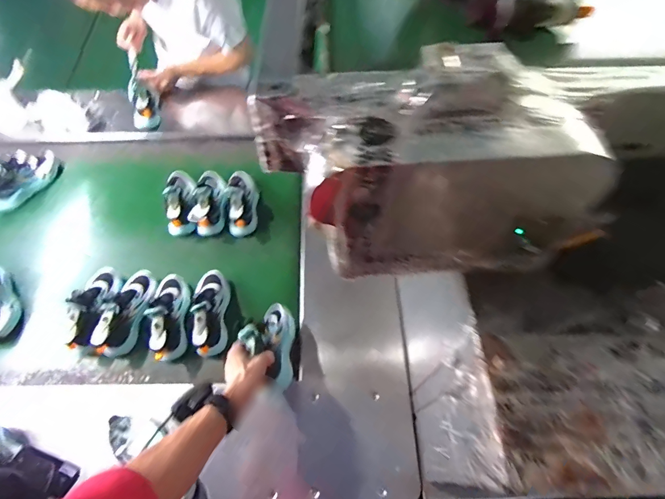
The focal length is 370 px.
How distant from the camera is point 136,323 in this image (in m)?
0.905

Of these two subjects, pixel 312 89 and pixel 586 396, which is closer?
pixel 312 89

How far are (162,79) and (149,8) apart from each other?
0.207 meters

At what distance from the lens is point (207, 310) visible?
33.64 inches

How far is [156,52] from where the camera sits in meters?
1.369

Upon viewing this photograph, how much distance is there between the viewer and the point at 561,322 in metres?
0.458

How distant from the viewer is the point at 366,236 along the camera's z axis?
40.7 centimetres

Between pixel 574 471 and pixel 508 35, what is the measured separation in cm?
47.6

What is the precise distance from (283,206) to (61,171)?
2.386 ft

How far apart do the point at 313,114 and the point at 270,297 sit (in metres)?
0.698

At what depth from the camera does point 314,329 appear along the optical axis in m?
0.954

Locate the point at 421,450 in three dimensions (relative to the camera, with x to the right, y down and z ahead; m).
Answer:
(0.176, 0.400, 0.738)

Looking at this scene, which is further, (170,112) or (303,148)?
(170,112)

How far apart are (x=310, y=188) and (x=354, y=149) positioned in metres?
0.052

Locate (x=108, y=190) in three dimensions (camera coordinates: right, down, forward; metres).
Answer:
(-0.728, -0.191, 1.212)

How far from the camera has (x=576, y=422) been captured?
1.385ft

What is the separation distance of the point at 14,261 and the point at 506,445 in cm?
140.3

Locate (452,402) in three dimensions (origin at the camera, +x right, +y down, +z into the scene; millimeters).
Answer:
(181, 231, 563)

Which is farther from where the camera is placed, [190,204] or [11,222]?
[11,222]

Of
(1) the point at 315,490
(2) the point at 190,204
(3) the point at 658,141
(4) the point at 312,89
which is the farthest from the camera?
(2) the point at 190,204

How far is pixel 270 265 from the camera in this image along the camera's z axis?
39.70 inches

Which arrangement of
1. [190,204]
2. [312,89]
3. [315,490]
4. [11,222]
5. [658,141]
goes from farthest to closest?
[11,222], [190,204], [315,490], [658,141], [312,89]

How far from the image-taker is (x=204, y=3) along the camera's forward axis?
3.539 ft
